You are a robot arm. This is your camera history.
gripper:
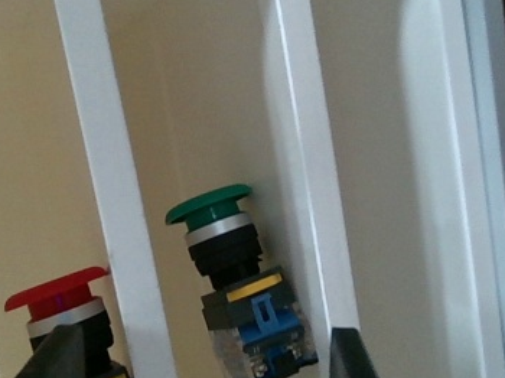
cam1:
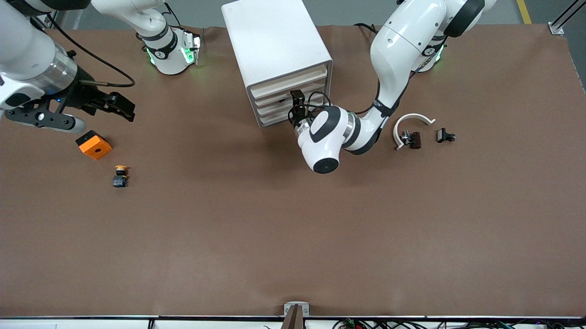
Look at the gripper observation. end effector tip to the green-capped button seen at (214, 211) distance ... 7.6 centimetres.
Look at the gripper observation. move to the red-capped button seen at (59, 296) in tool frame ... Left by 5.4 centimetres, up by 1.0 centimetres and forward by 3.5 centimetres.
